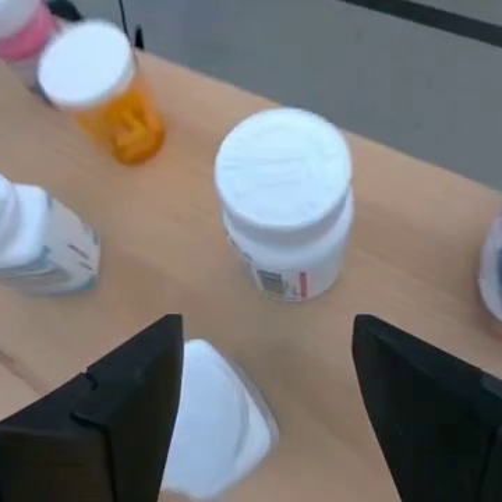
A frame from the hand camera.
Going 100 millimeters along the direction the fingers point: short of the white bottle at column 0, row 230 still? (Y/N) N
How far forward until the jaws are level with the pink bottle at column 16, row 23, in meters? 0.162 meters
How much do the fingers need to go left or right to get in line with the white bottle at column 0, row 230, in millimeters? left: 102 millimeters
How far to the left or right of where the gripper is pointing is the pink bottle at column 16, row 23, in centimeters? left: 12.2 centimeters
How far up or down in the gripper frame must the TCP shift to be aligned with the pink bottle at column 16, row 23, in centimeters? up: 8.5 centimeters
